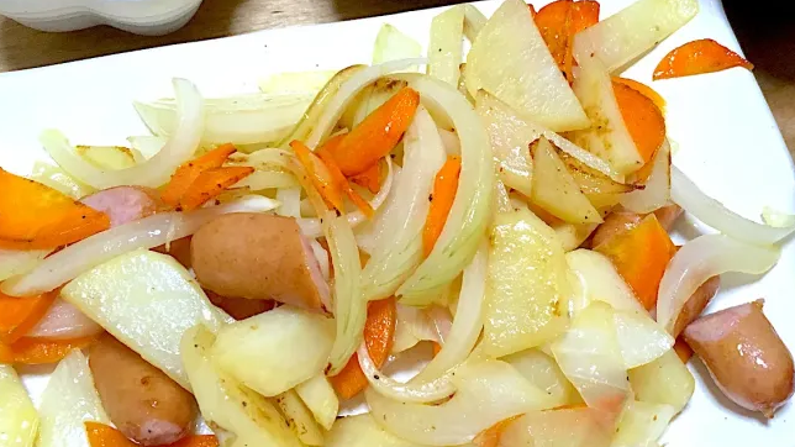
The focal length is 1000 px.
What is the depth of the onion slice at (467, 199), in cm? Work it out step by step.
Edges: (437, 79), (422, 306)
Physical size ~ 5.7 cm
Apparent size = sqrt((437 - 422)**2 + (306 - 79)**2) = 227 px
Depth = focal length * physical size / apparent size = 1000 * 5.7 / 227 = 25.1 cm
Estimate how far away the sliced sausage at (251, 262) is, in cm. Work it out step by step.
Edges: (191, 245), (319, 267)
Physical size ~ 3.2 cm
Apparent size = sqrt((319 - 191)**2 + (267 - 245)**2) = 130 px
Depth = focal length * physical size / apparent size = 1000 * 3.2 / 130 = 24.6 cm
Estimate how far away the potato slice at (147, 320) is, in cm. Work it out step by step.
Edges: (62, 288), (191, 386)
Physical size ~ 3.9 cm
Apparent size = sqrt((191 - 62)**2 + (386 - 288)**2) = 162 px
Depth = focal length * physical size / apparent size = 1000 * 3.9 / 162 = 24.1 cm
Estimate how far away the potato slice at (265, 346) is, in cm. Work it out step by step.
Edges: (214, 362), (333, 322)
Physical size ~ 3.0 cm
Apparent size = sqrt((333 - 214)**2 + (362 - 322)**2) = 126 px
Depth = focal length * physical size / apparent size = 1000 * 3.0 / 126 = 23.8 cm
